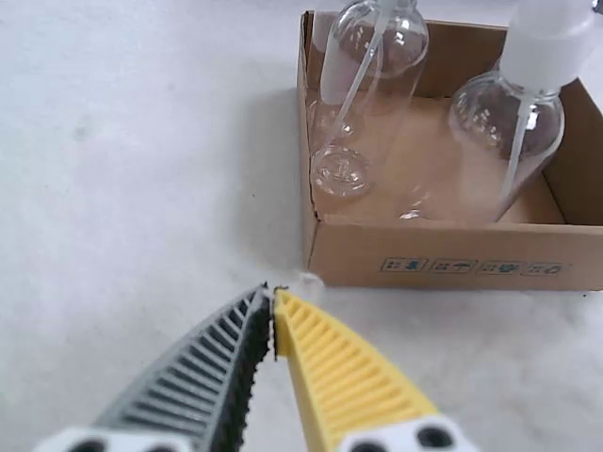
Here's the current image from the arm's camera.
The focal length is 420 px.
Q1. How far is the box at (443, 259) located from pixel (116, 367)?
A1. In the real scene, the box at (443, 259) and pixel (116, 367) are separated by 17.9 centimetres, point to point.

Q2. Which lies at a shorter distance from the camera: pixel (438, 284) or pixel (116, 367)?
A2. Depth-wise, of pixel (438, 284) and pixel (116, 367), the nearer is pixel (116, 367).

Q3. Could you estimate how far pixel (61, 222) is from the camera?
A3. The depth of pixel (61, 222) is 26.2 centimetres.

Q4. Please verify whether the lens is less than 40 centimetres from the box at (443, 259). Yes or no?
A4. yes

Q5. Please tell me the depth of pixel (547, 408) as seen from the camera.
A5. The distance between the camera and pixel (547, 408) comes out to 22.4 centimetres.

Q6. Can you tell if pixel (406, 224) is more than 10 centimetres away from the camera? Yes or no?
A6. yes

